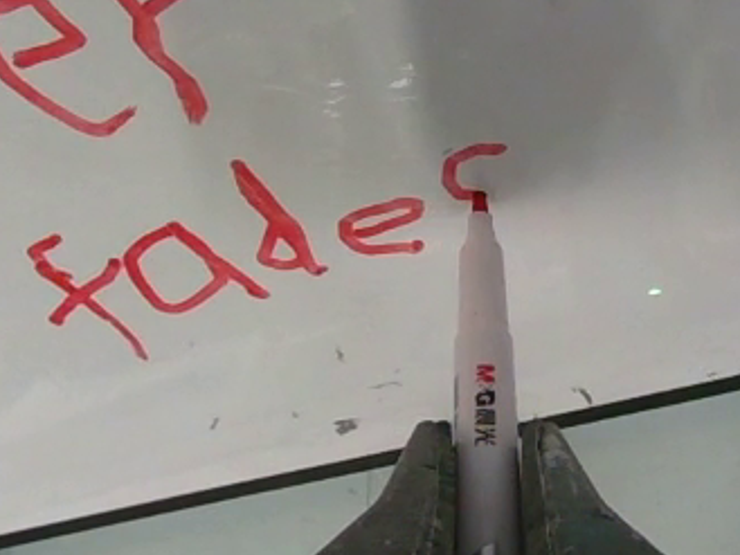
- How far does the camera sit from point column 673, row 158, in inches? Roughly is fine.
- 7 inches
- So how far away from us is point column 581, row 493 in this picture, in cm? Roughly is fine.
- 11 centimetres
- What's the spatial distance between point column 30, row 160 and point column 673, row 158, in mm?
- 114 millimetres
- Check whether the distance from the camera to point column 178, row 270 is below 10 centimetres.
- no
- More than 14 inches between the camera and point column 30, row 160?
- no
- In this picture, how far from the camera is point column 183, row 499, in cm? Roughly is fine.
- 25 centimetres
